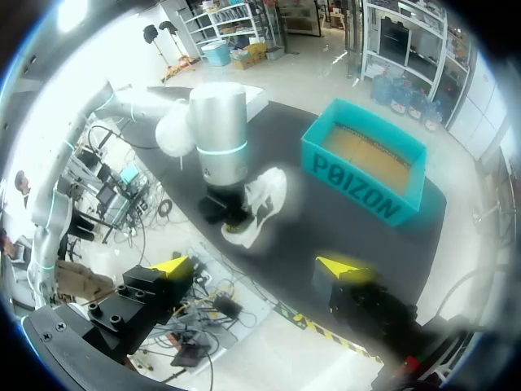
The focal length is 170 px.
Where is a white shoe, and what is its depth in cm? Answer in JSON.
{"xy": [266, 191], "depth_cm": 50.5}
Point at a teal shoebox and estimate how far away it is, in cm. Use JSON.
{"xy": [378, 171], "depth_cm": 51.5}
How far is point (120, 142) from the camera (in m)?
2.737
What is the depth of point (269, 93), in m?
2.076
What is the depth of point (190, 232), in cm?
146.9
